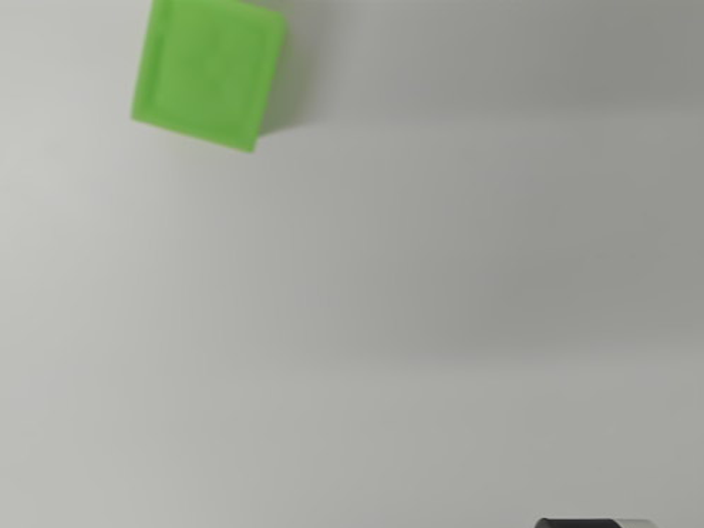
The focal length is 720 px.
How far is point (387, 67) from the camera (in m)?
0.34
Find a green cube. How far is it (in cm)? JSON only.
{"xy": [212, 50], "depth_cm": 28.8}
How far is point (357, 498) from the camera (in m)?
0.42
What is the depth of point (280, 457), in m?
0.41
